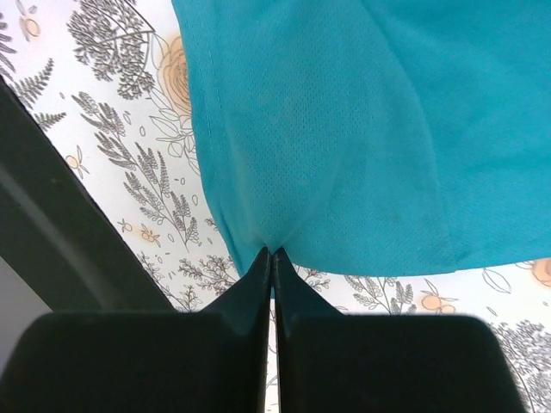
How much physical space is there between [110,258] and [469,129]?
0.776 ft

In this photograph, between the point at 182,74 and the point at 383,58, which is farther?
the point at 182,74

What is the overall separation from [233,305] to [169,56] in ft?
0.43

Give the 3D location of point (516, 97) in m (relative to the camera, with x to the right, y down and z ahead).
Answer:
(0.100, -0.047, 0.139)

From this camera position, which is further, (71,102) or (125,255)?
(125,255)

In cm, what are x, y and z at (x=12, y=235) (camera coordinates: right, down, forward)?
(-20.1, 1.9, 25.5)

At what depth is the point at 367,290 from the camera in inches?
8.10

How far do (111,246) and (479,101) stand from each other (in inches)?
9.22

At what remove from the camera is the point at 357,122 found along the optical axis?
5.65 inches

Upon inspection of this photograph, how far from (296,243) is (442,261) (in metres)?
0.08

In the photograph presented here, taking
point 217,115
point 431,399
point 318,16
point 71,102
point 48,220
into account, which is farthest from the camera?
point 48,220

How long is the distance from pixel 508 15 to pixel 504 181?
0.07 meters

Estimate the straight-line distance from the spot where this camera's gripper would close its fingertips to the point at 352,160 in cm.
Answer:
5.5

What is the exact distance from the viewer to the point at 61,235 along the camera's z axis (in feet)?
0.80

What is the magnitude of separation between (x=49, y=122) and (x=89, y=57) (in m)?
0.05

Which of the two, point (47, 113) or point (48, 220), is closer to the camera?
point (47, 113)

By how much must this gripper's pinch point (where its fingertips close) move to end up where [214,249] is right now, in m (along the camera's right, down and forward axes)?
(-0.038, 0.006, 0.067)

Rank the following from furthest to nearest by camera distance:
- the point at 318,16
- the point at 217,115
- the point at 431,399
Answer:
the point at 217,115
the point at 318,16
the point at 431,399

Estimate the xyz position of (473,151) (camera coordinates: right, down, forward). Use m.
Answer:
(0.089, -0.027, 0.151)

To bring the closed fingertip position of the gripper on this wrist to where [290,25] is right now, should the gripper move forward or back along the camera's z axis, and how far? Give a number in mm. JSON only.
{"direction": "back", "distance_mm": 19}

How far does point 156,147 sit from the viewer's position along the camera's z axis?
188 mm

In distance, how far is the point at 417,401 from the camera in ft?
0.09

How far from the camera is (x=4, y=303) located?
1.007 ft

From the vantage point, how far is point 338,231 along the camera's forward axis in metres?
0.17

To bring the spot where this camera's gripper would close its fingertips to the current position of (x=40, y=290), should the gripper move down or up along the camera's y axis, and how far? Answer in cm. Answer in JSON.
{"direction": "down", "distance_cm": 4.9}

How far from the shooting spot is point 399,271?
7.21 inches

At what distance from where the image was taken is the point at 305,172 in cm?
14.8
